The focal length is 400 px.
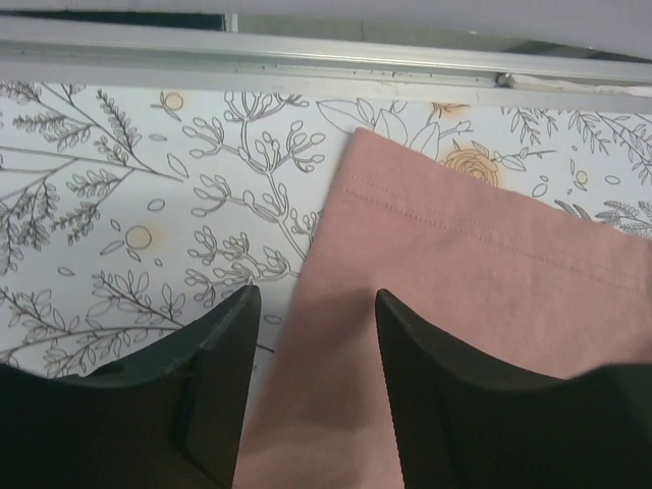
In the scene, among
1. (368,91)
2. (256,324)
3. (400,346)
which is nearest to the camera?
(400,346)

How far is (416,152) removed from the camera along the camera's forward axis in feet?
0.55

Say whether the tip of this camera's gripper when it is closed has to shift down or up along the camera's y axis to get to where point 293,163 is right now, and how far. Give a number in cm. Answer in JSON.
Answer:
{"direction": "up", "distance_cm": 5.2}

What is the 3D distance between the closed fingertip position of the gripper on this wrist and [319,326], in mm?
14

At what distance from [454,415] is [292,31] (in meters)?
0.18

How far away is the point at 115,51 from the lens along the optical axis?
16.4 centimetres

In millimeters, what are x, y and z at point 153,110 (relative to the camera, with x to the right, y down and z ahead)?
(-64, -53, 154)

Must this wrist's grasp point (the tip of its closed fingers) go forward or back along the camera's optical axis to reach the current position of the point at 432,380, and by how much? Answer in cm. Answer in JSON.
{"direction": "back", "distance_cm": 7.6}

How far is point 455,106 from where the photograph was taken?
0.579 ft

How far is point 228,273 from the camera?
15.3 cm

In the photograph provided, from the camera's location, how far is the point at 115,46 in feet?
0.54

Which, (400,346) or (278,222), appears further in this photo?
(278,222)

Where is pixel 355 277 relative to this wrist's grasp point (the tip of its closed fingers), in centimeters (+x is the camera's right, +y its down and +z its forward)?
(1.6, -0.6, 1.0)

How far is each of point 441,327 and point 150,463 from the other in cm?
12.8

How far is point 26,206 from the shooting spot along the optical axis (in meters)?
0.14

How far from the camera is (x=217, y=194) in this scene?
155mm

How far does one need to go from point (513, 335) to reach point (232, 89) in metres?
0.16

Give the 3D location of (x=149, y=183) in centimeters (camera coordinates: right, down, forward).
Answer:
(-6.4, -2.4, 15.1)

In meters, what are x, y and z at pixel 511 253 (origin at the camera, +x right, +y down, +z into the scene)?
(0.084, 0.002, 0.172)

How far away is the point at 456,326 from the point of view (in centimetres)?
16.5

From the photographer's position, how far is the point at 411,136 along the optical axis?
0.560ft

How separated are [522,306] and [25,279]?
0.639ft

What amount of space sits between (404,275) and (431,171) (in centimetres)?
4.5

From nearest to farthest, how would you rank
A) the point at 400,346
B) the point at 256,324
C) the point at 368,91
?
the point at 400,346 → the point at 256,324 → the point at 368,91

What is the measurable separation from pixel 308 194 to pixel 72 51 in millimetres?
112

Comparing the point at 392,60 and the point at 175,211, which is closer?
the point at 175,211
